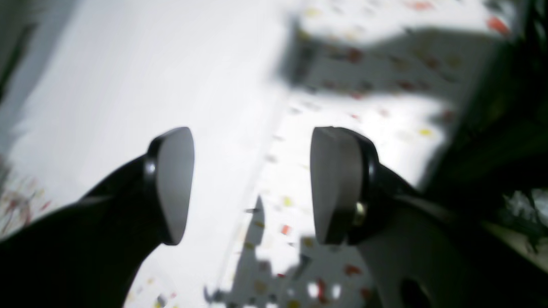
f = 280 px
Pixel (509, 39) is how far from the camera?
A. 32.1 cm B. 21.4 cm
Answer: B
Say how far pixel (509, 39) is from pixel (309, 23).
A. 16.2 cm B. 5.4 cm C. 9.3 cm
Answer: A
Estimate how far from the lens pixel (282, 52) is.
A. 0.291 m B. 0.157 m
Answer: A
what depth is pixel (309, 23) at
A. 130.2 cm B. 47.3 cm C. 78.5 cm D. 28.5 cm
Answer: D
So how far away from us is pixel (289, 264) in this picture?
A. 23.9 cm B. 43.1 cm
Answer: A
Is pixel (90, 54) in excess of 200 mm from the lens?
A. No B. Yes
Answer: B
